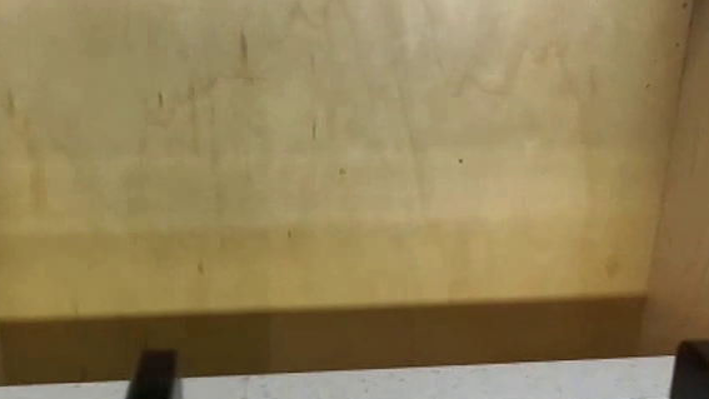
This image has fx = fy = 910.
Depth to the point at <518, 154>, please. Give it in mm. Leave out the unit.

471

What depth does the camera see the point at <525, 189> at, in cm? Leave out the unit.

47.7

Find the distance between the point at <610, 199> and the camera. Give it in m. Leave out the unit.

0.488

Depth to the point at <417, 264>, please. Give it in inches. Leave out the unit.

18.8

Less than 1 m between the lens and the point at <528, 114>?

yes

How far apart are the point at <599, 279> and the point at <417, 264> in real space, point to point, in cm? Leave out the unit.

10.0

